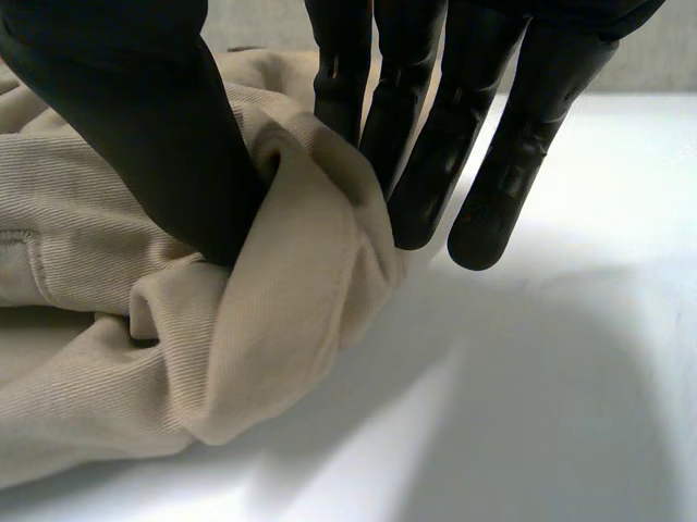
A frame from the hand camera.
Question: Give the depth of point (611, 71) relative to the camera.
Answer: 54.7 centimetres

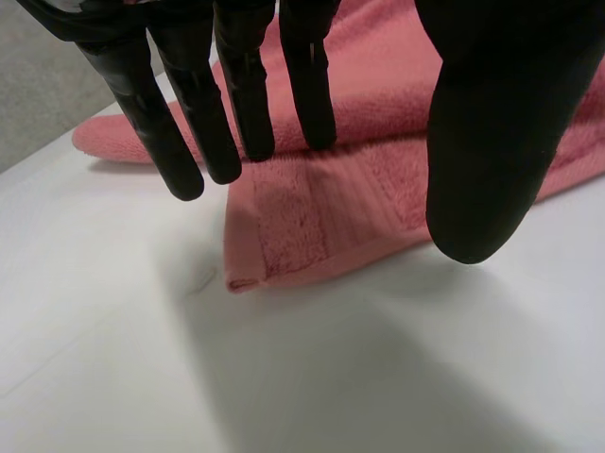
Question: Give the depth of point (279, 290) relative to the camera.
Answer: 15.0 centimetres

